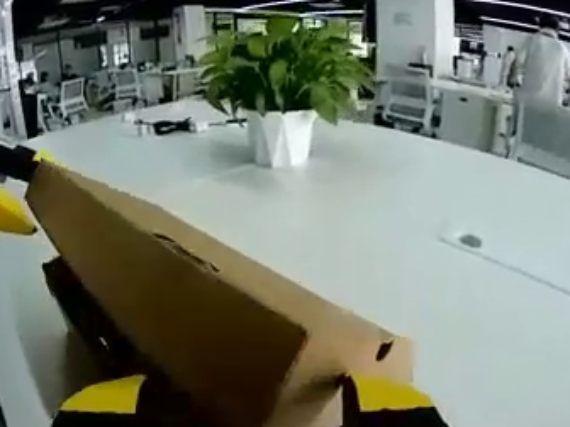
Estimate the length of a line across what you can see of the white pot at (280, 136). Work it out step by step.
Physical size ≈ 13.6 cm
Edge pixels: (250, 140), (312, 138)
Apparent size = sqrt((312 - 250)^2 + (140 - 138)^2) = 62 px
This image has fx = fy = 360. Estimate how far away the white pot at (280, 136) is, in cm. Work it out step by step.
Distance from the camera = focal length * physical size / apparent size = 360 * 13.6 / 62 = 79.0 cm
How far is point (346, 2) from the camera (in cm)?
546.2
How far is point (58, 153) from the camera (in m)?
1.075
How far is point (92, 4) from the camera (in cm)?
556.4
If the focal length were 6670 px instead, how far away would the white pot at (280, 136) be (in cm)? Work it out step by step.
Distance from the camera = focal length * physical size / apparent size = 6670 * 13.6 / 62 = 1463.1 cm
